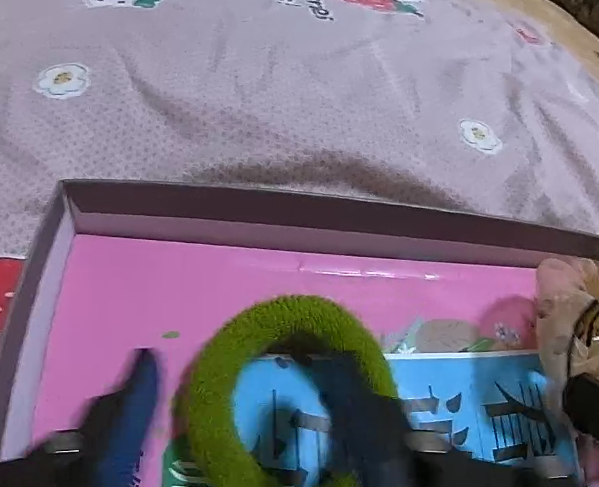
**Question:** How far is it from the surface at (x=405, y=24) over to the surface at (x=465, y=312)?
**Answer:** It's about 32.4 cm.

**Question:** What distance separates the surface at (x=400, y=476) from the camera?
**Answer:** Looks like 7.2 cm.

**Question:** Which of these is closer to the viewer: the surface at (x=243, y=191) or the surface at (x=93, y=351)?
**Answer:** It's the surface at (x=93, y=351).

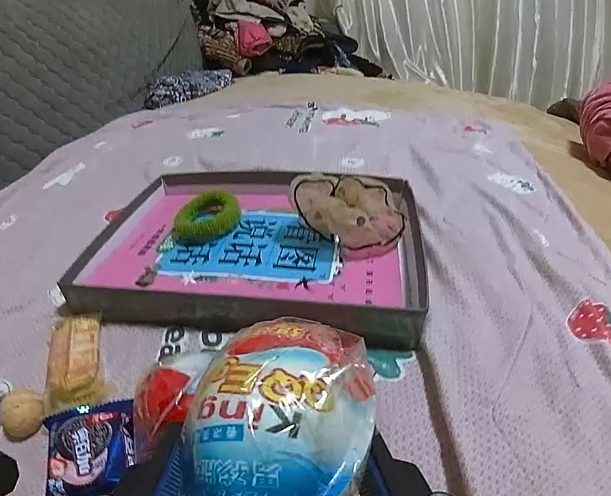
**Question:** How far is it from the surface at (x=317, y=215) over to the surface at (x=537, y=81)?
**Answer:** It's about 274.5 cm.

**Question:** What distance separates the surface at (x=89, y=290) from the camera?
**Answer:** Looks like 28.0 cm.

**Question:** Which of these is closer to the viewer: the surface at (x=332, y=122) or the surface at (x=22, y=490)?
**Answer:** It's the surface at (x=22, y=490).

